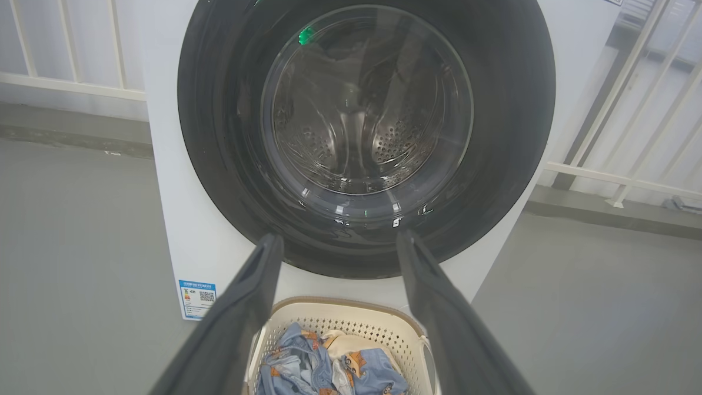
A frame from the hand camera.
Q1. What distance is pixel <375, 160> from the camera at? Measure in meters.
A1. 0.480 m from the camera.

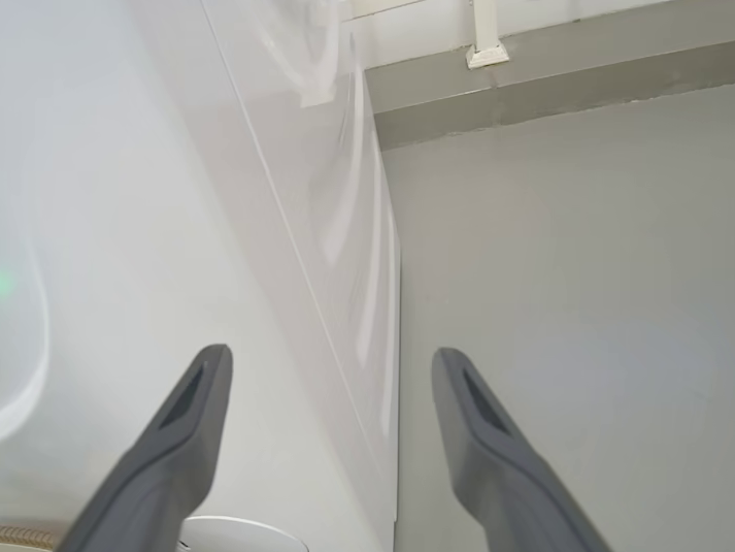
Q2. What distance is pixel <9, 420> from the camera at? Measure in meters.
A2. 0.262 m from the camera.

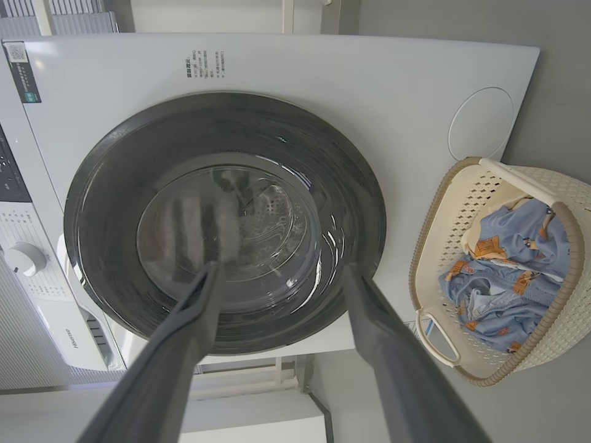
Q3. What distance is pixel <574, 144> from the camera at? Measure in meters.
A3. 0.411 m from the camera.

